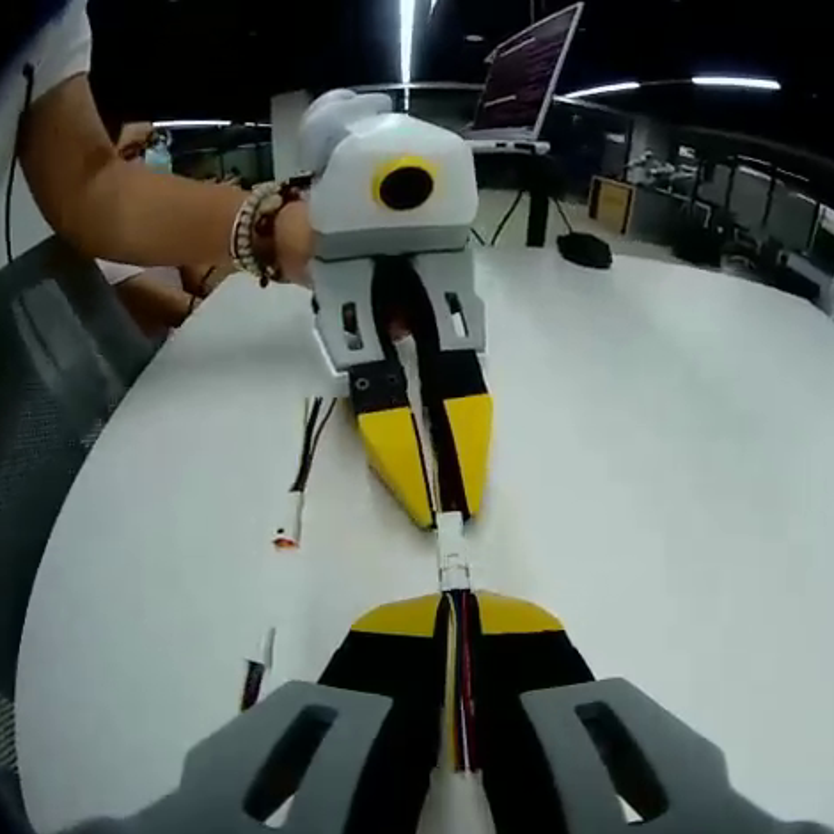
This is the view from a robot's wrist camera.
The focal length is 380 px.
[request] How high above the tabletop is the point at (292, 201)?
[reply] ~4.4 inches.
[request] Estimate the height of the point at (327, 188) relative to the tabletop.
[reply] ~4.9 inches.
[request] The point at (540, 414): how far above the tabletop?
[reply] ~0.0 inches.
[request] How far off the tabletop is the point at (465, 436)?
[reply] ~1.4 inches.
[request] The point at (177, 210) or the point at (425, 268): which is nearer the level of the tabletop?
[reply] The point at (425, 268).
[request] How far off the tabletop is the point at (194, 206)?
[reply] ~4.9 inches.
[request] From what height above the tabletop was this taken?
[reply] ~5.4 inches.
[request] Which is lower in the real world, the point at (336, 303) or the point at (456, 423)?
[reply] The point at (456, 423).
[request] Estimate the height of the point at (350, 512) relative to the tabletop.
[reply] ~0.0 inches.
